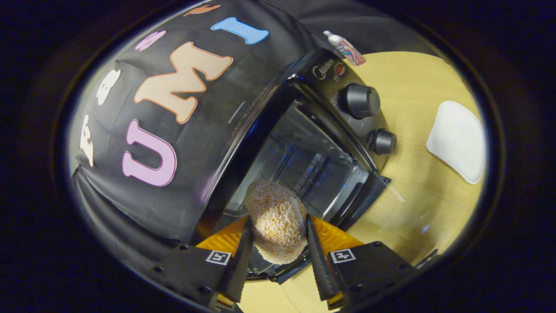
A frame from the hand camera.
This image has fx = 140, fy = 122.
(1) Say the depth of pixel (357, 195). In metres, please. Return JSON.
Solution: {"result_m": 0.164}
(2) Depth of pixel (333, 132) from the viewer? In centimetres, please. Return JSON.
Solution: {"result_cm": 11.7}
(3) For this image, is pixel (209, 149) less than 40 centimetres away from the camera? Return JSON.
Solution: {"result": false}
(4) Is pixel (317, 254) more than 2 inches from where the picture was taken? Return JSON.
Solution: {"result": true}
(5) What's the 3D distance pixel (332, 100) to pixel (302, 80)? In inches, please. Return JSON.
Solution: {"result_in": 1.2}
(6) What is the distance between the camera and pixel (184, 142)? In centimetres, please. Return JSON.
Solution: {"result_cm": 45.7}
